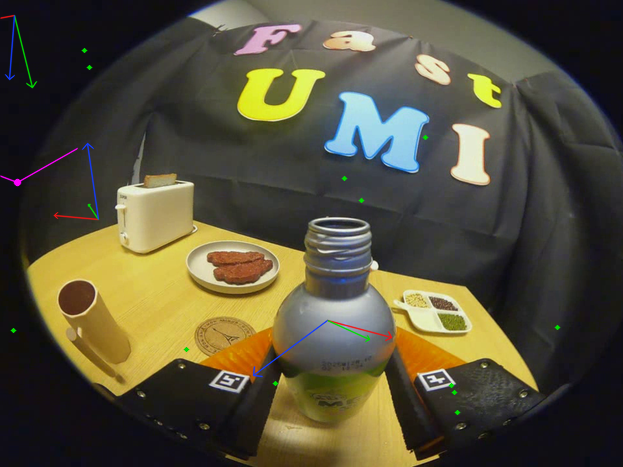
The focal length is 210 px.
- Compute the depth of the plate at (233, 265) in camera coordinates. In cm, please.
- 38.8 centimetres
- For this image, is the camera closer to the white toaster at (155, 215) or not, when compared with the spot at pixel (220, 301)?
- Nope
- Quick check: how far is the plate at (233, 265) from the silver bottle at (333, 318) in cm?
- 34.7 centimetres
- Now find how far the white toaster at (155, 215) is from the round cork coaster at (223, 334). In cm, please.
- 35.4 centimetres
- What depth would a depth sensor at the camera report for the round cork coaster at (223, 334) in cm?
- 21.7 centimetres
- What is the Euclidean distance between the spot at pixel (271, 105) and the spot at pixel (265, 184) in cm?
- 32.0 centimetres
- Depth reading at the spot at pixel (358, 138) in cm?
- 57.9 centimetres
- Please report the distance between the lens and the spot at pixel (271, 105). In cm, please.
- 57.9 centimetres
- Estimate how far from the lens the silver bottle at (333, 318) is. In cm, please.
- 8.2 centimetres
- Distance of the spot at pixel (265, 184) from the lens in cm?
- 63.8 centimetres
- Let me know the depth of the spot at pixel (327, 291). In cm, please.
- 8.6 centimetres
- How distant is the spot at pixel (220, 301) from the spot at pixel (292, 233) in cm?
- 40.7 centimetres
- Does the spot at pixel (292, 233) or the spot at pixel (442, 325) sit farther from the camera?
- The spot at pixel (292, 233)
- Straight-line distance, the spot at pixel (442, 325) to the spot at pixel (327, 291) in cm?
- 36.9 centimetres
